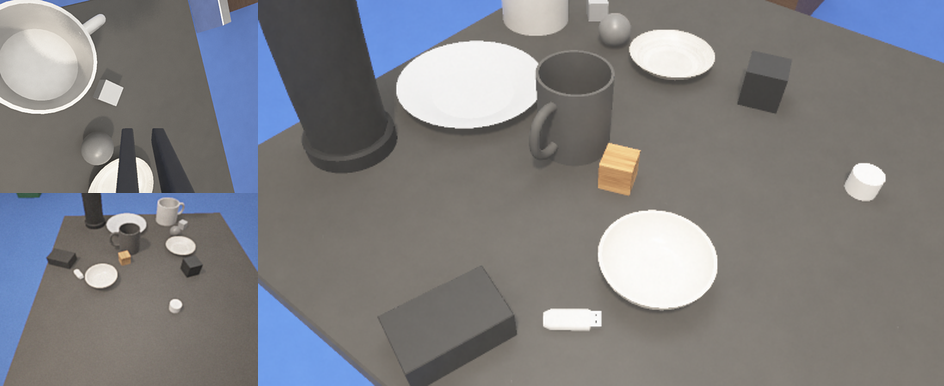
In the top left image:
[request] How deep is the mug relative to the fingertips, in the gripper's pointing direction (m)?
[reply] approx. 0.138 m
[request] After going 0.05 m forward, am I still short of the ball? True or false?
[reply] true
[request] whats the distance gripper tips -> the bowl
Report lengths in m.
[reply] approx. 0.200 m
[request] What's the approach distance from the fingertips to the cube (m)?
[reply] approx. 0.132 m
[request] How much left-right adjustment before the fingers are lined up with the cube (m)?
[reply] left by 0.030 m
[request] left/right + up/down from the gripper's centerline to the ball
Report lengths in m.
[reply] left by 0.042 m, down by 0.089 m
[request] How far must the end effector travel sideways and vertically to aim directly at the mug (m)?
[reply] left by 0.103 m, up by 0.012 m
